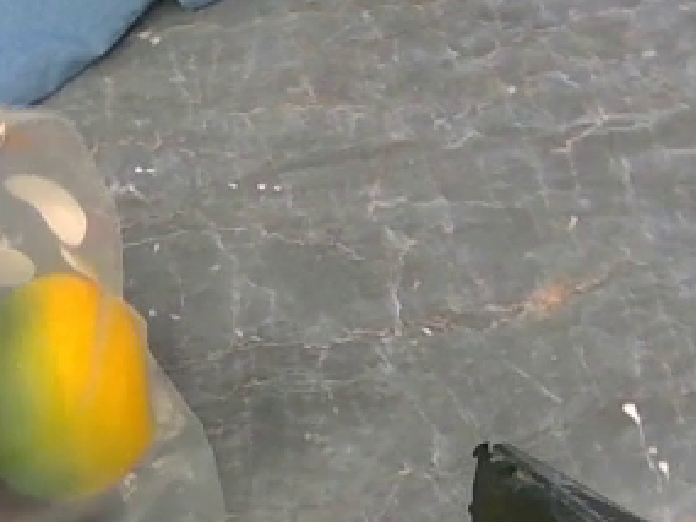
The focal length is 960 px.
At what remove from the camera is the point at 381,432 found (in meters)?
0.39

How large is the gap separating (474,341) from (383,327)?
38 millimetres

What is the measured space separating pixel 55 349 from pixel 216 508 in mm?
131

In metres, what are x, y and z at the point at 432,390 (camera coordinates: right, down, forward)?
(0.034, 0.054, 0.397)

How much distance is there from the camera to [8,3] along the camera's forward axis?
486mm

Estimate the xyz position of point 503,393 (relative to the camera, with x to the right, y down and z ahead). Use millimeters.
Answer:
(62, 54, 396)

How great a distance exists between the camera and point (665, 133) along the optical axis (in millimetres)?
443

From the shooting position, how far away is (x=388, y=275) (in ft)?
1.38

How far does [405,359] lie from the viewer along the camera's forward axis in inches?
15.90

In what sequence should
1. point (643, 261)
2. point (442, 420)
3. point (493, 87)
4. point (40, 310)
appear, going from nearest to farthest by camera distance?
point (40, 310), point (442, 420), point (643, 261), point (493, 87)

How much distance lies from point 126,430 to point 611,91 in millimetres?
275

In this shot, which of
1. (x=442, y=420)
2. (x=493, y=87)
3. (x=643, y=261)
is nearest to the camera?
(x=442, y=420)

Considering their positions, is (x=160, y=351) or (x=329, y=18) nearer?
(x=160, y=351)

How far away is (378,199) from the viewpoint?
43.7 cm

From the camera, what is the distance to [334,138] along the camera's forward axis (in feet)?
1.48

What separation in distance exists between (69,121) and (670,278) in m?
0.28

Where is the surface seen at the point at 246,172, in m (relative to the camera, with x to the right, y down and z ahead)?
(-0.048, -0.040, 0.447)

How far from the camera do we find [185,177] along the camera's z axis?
0.45m

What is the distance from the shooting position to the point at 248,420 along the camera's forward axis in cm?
39.5

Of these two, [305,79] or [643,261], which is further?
[305,79]

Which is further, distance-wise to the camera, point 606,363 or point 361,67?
point 361,67

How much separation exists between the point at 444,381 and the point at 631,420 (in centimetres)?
7.3

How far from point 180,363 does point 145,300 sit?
35 mm
